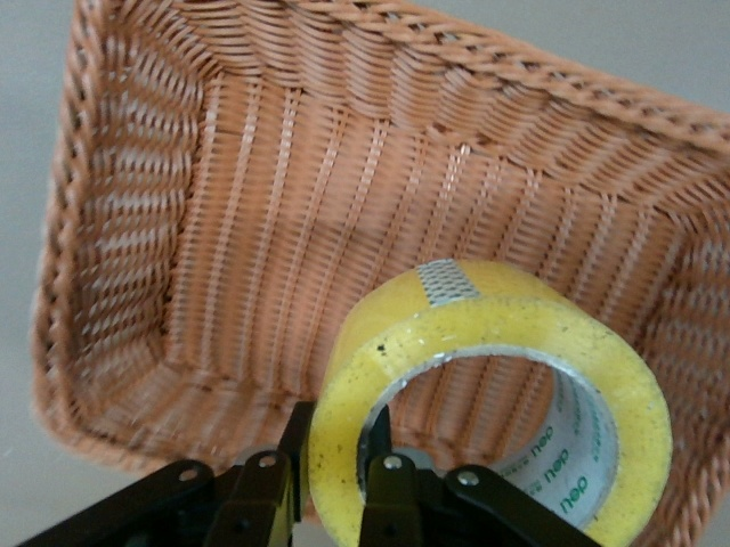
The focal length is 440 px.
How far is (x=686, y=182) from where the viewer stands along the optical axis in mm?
212

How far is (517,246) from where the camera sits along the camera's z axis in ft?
0.811

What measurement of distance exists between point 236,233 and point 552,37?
7.82 inches

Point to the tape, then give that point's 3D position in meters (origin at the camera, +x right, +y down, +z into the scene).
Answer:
(491,331), at (0.033, 0.014, 0.121)

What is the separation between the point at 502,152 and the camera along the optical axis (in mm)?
231

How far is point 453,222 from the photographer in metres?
0.245

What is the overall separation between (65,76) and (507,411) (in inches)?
11.10

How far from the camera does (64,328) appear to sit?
0.208 meters

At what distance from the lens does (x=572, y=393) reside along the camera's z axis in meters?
0.157

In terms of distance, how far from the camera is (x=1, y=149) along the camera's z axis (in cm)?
24.4

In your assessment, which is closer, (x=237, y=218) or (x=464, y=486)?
(x=464, y=486)

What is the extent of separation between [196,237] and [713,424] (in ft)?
0.948

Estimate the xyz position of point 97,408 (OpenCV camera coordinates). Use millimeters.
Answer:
(-142, 68, 230)

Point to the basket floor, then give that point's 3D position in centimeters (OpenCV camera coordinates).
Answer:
(228, 228), at (-7.9, -2.8, 24.9)

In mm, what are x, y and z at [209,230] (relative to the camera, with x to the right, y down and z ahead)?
(-90, -27, 250)

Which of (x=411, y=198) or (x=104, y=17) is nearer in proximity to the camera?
(x=104, y=17)

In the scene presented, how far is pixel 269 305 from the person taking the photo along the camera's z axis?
0.259 m

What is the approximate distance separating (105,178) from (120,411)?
12.4cm

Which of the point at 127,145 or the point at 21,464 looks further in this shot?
the point at 21,464
